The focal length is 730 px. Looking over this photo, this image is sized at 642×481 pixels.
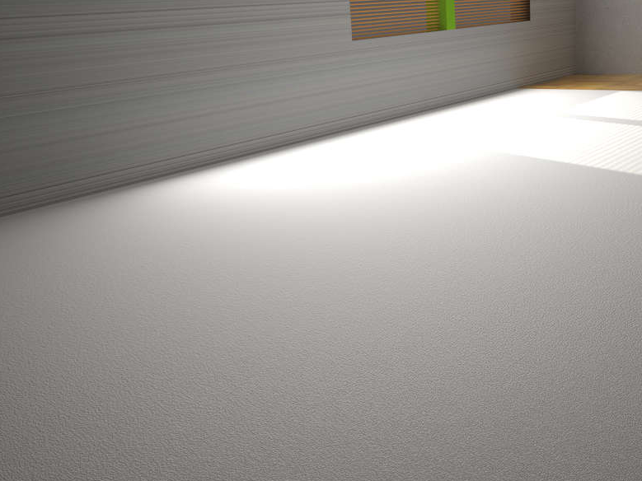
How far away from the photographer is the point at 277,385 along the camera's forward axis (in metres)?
1.83

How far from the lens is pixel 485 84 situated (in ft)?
22.2

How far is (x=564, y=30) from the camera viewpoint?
7.82 meters

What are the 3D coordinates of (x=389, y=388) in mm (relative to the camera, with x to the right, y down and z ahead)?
(163, 348, 1770)

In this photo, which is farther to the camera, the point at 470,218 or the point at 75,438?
the point at 470,218

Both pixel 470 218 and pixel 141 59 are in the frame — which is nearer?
pixel 470 218

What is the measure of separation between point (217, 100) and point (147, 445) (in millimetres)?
3194

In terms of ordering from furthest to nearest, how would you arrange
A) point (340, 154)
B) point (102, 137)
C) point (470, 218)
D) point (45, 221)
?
point (340, 154)
point (102, 137)
point (45, 221)
point (470, 218)

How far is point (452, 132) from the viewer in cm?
505

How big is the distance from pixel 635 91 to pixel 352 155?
11.0 feet

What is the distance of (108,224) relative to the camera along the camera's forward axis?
340cm

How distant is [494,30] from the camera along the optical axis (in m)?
6.76

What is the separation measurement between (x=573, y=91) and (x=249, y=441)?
5.99 meters

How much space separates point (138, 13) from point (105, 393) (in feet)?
9.07

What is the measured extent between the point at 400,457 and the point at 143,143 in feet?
10.2

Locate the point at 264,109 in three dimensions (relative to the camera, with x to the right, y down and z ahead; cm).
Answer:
(-38, -87, 483)

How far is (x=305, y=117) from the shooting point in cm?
512

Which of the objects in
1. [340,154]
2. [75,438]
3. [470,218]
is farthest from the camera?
[340,154]

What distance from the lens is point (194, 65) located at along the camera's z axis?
4.37 metres

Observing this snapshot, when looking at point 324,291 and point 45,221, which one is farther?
point 45,221

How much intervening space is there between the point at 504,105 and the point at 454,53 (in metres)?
0.66

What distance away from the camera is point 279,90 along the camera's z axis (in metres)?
4.90

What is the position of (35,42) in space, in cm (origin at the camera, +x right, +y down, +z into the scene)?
(-144, -100, 366)
